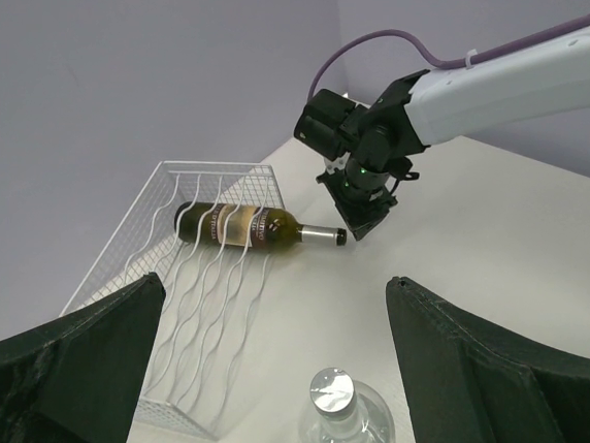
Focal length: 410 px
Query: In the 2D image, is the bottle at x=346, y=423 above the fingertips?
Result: no
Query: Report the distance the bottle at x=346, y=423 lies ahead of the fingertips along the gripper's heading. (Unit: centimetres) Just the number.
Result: 0.6
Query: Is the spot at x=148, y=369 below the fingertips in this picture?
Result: yes
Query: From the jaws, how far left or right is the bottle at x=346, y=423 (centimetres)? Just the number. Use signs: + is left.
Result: -4.8
